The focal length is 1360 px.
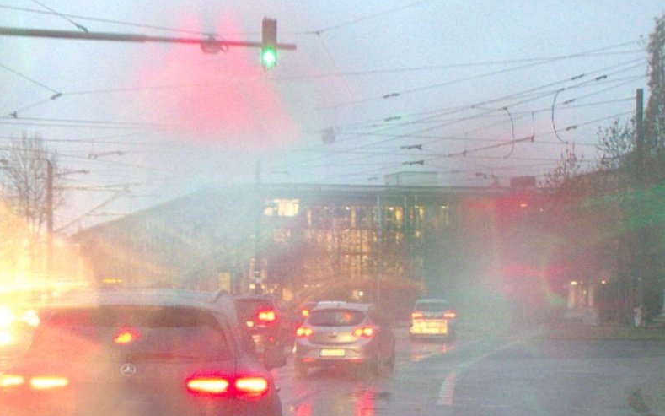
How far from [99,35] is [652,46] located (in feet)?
32.9

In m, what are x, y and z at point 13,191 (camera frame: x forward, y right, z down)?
(7.64, -1.81, -0.09)

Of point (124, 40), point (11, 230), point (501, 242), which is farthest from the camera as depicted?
point (501, 242)

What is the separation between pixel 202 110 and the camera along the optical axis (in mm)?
7650

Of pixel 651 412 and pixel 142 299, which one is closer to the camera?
pixel 142 299

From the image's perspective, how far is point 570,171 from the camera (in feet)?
198

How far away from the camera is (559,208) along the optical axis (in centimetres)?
6428

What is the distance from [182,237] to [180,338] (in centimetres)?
55

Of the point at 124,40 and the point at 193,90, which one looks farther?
the point at 124,40

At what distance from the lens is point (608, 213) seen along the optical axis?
197 feet

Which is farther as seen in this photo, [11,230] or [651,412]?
[651,412]

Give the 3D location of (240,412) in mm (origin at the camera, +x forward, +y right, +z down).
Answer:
(7603, -510, 1090)

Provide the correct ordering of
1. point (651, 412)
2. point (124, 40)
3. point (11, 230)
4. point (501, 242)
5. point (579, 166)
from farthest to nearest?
point (501, 242), point (579, 166), point (124, 40), point (651, 412), point (11, 230)

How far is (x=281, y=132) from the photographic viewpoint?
25.3 ft

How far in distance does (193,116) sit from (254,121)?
1.11 ft

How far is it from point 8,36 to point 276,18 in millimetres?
4916

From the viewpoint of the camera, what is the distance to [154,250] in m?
7.59

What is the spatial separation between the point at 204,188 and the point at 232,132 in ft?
1.13

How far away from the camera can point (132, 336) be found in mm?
7560

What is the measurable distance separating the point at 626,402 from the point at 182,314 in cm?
1679

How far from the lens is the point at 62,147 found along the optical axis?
7.58m

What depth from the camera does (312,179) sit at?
25.5ft

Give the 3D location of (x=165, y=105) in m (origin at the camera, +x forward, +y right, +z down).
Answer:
(7.63, -0.94, -0.55)
